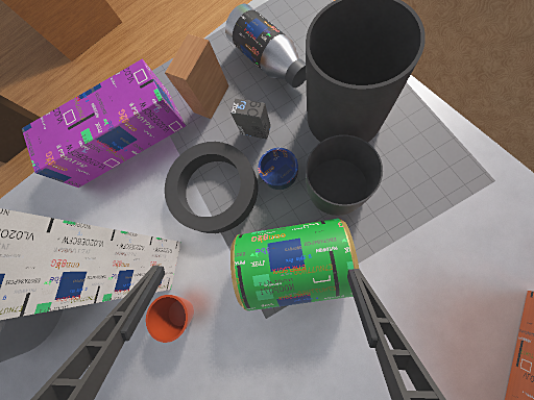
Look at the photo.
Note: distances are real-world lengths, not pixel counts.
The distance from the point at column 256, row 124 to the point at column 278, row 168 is 5.8 centimeters.
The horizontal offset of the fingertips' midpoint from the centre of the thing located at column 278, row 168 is 11.2 centimeters.
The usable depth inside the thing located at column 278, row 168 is 1.9 centimeters.
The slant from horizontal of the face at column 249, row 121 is 89 degrees.
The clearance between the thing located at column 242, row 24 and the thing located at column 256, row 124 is 4.9 centimeters.
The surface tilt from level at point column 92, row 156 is 90 degrees.
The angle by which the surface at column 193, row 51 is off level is 1 degree.
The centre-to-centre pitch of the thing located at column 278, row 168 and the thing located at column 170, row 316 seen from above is 19.7 centimeters.
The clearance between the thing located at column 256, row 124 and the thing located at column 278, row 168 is 2.5 centimeters.
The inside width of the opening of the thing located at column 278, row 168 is 4.1 centimeters.
